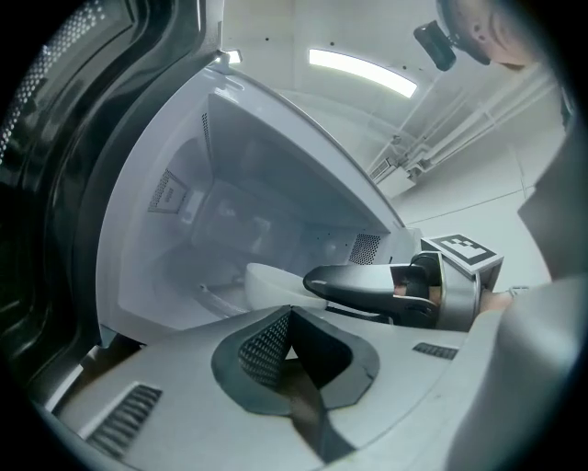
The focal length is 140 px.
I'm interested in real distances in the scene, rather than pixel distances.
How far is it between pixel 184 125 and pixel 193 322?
0.160 metres

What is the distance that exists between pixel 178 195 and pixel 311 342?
271 mm

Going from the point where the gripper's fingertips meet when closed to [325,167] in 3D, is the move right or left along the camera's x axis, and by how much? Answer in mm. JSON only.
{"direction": "right", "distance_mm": 21}

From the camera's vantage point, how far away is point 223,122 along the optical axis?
0.315 feet

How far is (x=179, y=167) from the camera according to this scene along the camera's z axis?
5.32 inches

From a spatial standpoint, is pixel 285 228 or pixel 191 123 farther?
pixel 285 228

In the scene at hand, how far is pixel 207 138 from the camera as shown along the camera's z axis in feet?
0.388

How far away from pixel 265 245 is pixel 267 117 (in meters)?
0.319

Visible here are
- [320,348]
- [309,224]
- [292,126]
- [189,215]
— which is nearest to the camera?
[320,348]

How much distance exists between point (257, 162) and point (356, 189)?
12.5 centimetres

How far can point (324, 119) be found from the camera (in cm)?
223.0

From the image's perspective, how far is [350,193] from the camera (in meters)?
0.144

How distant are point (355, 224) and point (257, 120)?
0.210 metres

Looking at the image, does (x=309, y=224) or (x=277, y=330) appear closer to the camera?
(x=277, y=330)

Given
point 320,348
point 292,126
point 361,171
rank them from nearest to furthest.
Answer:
point 320,348, point 292,126, point 361,171

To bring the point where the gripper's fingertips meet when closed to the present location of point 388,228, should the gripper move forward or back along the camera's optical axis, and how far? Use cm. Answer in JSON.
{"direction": "forward", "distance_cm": 7.8}

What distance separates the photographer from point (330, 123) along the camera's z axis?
7.497 feet

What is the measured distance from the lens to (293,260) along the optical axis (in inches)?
15.35

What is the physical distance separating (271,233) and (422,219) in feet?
8.981

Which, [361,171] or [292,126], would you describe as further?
[361,171]

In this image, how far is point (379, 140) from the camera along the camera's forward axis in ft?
6.969

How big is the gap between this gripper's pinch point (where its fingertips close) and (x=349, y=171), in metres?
0.134

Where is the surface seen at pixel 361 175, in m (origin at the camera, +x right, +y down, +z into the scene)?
(0.077, -0.070, 0.143)

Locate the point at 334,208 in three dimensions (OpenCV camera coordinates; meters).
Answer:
(0.062, -0.043, 0.207)

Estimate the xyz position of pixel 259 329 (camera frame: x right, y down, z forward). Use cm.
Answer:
(-1.9, 5.1, 6.6)

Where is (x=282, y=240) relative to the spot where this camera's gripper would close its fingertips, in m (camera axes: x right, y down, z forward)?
(-0.042, -0.041, 0.285)

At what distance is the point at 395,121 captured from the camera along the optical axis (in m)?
1.627
